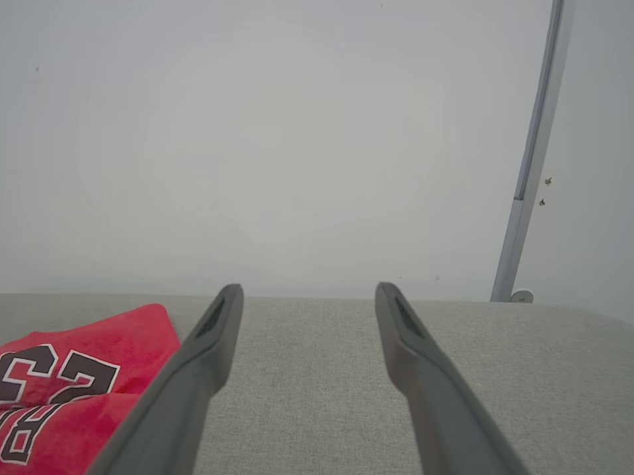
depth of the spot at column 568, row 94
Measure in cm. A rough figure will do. 54 centimeters
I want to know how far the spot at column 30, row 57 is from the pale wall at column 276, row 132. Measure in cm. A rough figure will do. 40 centimeters
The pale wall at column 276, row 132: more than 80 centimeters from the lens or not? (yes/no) No
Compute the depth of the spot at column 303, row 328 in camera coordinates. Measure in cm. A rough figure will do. 40 centimeters
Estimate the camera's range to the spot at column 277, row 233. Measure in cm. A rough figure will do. 59 centimeters
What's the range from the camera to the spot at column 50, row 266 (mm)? 615 millimeters
